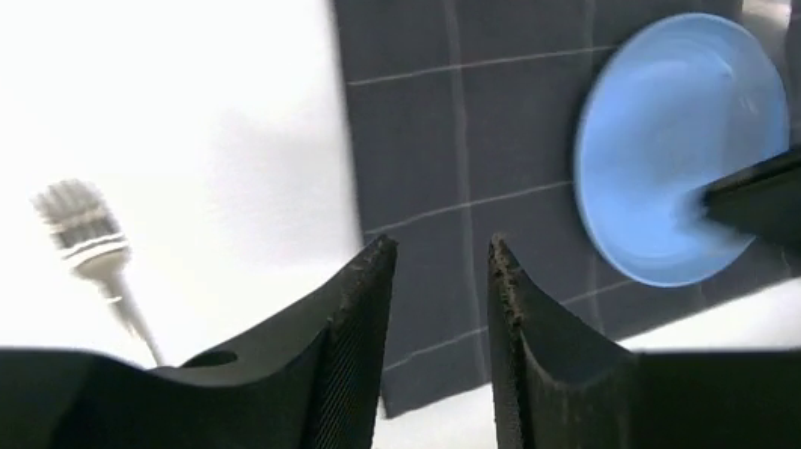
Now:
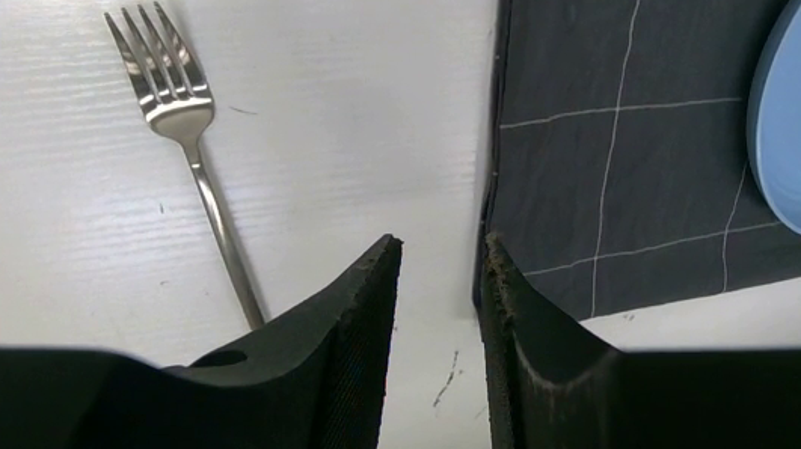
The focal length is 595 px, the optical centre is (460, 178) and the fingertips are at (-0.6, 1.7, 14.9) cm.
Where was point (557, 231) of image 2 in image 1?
[434, 312]
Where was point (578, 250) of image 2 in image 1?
[457, 327]
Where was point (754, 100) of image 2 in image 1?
[574, 181]
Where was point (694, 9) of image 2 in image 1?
[510, 119]
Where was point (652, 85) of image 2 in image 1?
[490, 182]
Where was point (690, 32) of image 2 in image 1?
[511, 137]
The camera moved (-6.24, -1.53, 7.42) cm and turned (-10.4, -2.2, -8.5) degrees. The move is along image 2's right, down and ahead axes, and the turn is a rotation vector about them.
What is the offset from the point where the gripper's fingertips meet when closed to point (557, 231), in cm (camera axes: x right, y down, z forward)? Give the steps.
Match in image 1: (434, 312)
Lens distortion: small
Corrected for the turn = (434, 312) rotated by (10.4, 2.2, 8.5) degrees = (446, 199)
Disparity in x = 446 − 557 = -111 px
Pixels from centre = 446 − 460 = -14 px
Depth = (focal length × move right − pixels from centre × move ahead) / disparity = (595 × (-6.24) − (-14) × 7.42) / (-111) = (-3712.8 − (-103.88)) / (-111) = -3608.92 / (-111) = 32.5 cm
Right of the camera = (x − centre x) × depth / focal length = (557 − 460) × 32.5 / 595 = 5.3 cm
Down from the camera = (y − centre y) × depth / focal length = (231 − 178) × 32.5 / 595 = 2.9 cm
From the fingertips = (right, down, depth) − fingertips = (5.3, 2.9, 32.5) − (-0.6, 1.7, 14.9) = (5.9, 1.2, 17.6) cm
Would the fingertips close on that exact spot? no
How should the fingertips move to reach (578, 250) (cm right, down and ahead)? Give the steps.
Match in image 1: (457, 327)
Lens distortion: small
Corrected for the turn = (457, 327) rotated by (10.4, 2.2, 8.5) degrees = (466, 216)
Disparity in x = 466 − 578 = -112 px
Pixels from centre = 466 − 460 = 6 px
Depth = (focal length × move right − pixels from centre × move ahead) / disparity = (595 × (-6.24) − 6 × 7.42) / (-112) = (-3712.8 − 44.52) / (-112) = -3757.32 / (-112) = 33.5 cm
Right of the camera = (x − centre x) × depth / focal length = (578 − 460) × 33.5 / 595 = 6.6 cm
Down from the camera = (y − centre y) × depth / focal length = (250 − 178) × 33.5 / 595 = 4.1 cm
From the fingertips = (right, down, depth) − fingertips = (6.6, 4.1, 33.5) − (-0.6, 1.7, 14.9) = (7.2, 2.4, 18.6) cm
Would the fingertips close on that exact spot? no
